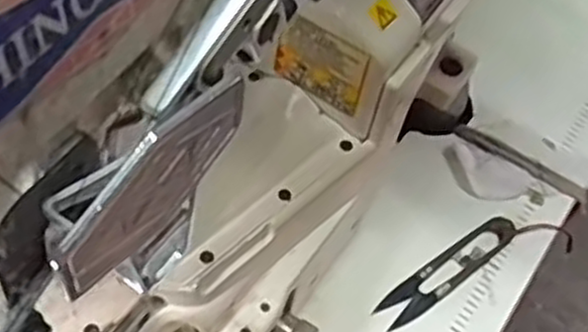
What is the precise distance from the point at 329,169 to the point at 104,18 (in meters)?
0.205

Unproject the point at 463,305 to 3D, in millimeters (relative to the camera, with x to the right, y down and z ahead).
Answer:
(98, 81, 462)

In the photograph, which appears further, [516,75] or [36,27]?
[516,75]

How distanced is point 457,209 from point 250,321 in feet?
0.634

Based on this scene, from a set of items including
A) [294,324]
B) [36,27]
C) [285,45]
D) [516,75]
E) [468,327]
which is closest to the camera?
[36,27]

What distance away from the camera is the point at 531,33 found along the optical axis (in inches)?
24.02

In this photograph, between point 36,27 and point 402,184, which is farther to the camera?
point 402,184

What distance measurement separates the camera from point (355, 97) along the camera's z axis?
345 mm

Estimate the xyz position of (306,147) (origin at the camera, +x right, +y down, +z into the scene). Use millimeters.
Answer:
(6, -8, 358)

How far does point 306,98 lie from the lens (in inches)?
14.31

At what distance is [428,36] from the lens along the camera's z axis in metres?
0.340

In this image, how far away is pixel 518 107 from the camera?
64.0 cm

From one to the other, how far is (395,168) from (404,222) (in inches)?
1.43

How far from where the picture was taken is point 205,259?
12.82 inches

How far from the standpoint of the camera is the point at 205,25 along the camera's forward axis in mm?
186

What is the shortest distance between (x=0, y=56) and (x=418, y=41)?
22.9 cm

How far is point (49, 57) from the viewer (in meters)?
0.153

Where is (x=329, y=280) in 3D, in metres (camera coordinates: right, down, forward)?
(0.020, 0.066, 0.456)

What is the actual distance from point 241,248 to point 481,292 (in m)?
0.194

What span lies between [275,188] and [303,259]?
0.046m

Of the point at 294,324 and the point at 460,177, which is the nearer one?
the point at 294,324

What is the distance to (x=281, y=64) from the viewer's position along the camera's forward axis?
1.180 ft

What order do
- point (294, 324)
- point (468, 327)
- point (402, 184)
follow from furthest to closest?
1. point (402, 184)
2. point (468, 327)
3. point (294, 324)
